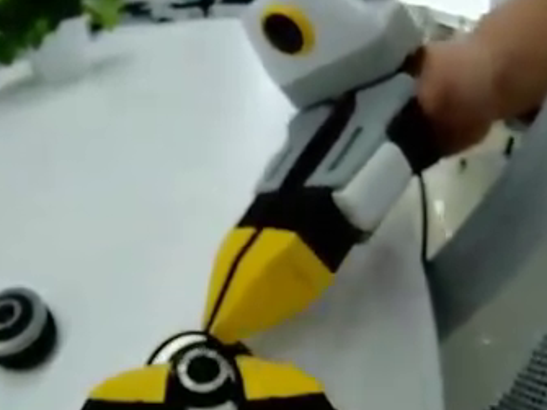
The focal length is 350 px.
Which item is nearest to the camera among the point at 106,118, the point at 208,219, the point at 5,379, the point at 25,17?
the point at 5,379

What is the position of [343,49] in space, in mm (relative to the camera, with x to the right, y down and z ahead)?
(33, -67, 140)

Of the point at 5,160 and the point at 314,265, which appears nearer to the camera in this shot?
the point at 314,265

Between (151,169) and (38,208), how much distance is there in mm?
99

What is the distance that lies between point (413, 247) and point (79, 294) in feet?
0.660

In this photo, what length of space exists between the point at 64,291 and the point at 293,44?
0.176 metres

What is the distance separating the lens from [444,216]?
1522 mm

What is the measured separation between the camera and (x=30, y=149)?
0.310m

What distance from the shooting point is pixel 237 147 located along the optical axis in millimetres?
310

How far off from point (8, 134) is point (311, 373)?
444 mm

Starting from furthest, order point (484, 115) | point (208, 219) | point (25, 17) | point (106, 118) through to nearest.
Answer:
point (25, 17) → point (106, 118) → point (208, 219) → point (484, 115)

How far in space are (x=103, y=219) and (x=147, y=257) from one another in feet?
0.178

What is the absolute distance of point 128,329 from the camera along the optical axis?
150 millimetres

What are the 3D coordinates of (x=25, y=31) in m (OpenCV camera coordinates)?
(-0.453, -0.340, 0.477)

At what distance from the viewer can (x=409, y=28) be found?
0.144 m

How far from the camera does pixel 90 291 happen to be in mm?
165

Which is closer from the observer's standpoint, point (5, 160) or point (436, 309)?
point (436, 309)

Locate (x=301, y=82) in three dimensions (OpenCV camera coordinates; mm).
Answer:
(16, -61, 168)

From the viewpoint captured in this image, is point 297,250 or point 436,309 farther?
point 436,309

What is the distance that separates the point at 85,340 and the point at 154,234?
0.278 ft

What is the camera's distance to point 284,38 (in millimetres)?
151

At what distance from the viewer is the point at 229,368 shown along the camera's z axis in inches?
4.76

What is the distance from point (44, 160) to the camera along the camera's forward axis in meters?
0.287
